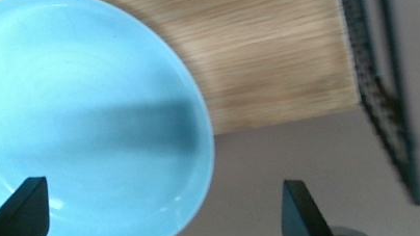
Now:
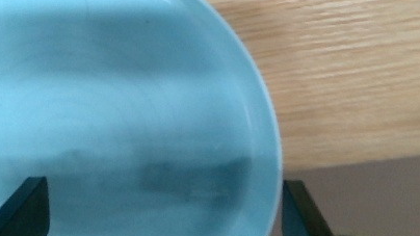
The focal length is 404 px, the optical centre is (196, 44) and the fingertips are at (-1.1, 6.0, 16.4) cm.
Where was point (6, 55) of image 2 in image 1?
[28, 66]
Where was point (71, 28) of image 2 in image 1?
[65, 46]
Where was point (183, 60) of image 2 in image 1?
[142, 61]
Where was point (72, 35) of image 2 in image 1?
[67, 50]
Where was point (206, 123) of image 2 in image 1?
[159, 94]
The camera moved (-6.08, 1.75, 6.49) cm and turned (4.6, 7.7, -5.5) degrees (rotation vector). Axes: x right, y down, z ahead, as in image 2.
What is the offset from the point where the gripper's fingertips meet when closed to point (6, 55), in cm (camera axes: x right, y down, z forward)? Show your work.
Match in image 1: (28, 66)
Lens distortion: small
Without the rotation = (28, 66) rotated by (-4.6, -7.7, 5.5) degrees = (-44, 81)
Parallax in x = -44 - 6 = -50 px
Pixels from centre = -44 - 196 = -240 px
Depth = (focal length * move right - pixels from centre * move ahead) / parallax = (404 * (-6.08) - (-240) * 6.49) / (-50) = (-2456.32 - (-1557.6)) / (-50) = -898.72 / (-50) = 18.0 cm
Right of the camera = (x - centre x) * depth / focal length = (6 - 196) * 18.0 / 404 = -8.5 cm
Down from the camera = (y - centre y) * depth / focal length = (55 - 44) * 18.0 / 404 = 0.5 cm
From the fingertips = (right, down, depth) - fingertips = (-8.5, 0.5, 18.0) - (-1.1, 6.0, 16.4) = (-7.4, -5.5, 1.6) cm
Between the fingers? no
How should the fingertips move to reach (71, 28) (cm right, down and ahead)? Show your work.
Match in image 1: (65, 46)
Lens distortion: small
Without the rotation = (65, 46) rotated by (-4.6, -7.7, 5.5) degrees = (0, 63)
Parallax in x = 0 - 71 = -71 px
Pixels from centre = 0 - 196 = -196 px
Depth = (focal length * move right - pixels from centre * move ahead) / parallax = (404 * (-6.08) - (-196) * 6.49) / (-71) = (-2456.32 - (-1272.04)) / (-71) = -1184.28 / (-71) = 16.7 cm
Right of the camera = (x - centre x) * depth / focal length = (71 - 196) * 16.7 / 404 = -5.2 cm
Down from the camera = (y - centre y) * depth / focal length = (28 - 44) * 16.7 / 404 = -0.7 cm
From the fingertips = (right, down, depth) - fingertips = (-5.2, -0.7, 16.7) - (-1.1, 6.0, 16.4) = (-4.1, -6.7, 0.3) cm
Between the fingers? no
